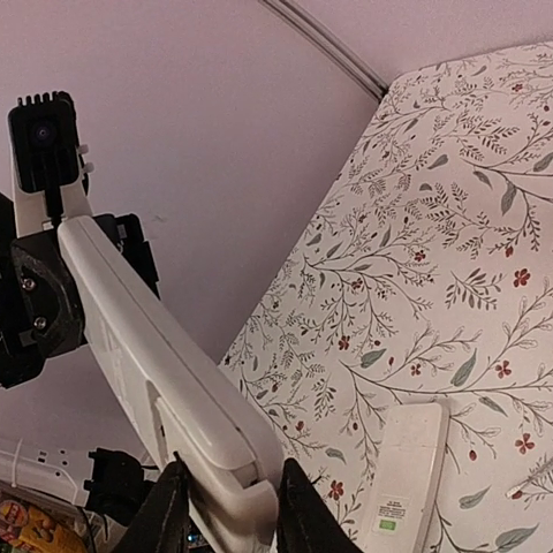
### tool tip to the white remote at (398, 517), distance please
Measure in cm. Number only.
23.0

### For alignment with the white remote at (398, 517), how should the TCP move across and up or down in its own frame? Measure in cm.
12.7 right, 17.7 down

